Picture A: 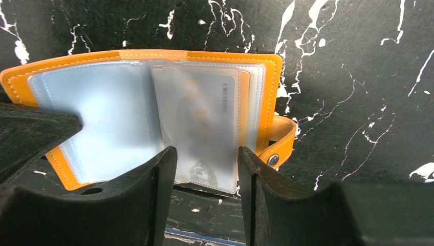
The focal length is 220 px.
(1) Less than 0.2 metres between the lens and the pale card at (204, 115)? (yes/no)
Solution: Yes.
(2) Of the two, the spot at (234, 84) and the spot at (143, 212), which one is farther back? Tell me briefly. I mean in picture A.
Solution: The farther one is the spot at (234, 84).
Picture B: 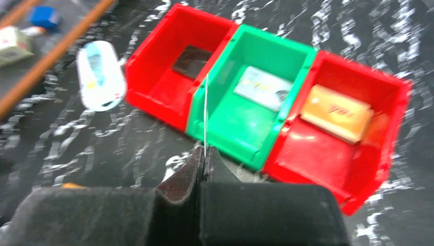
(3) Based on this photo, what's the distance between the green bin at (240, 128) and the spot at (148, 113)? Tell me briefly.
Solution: 0.146 metres or so.
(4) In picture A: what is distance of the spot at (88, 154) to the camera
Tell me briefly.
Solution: Depth: 0.155 metres.
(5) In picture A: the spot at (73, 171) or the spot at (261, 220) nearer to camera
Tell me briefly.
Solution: The spot at (261, 220) is closest.
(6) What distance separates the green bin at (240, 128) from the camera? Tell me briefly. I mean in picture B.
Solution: The green bin at (240, 128) sits about 0.351 metres away.
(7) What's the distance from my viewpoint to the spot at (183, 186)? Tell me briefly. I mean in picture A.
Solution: The spot at (183, 186) sits about 0.203 metres away.
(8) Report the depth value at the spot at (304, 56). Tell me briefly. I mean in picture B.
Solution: The depth is 0.312 metres.
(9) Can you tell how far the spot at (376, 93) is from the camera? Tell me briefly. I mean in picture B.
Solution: Depth: 0.302 metres.
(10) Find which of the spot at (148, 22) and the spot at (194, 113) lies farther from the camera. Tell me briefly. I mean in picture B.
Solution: The spot at (148, 22) is further.
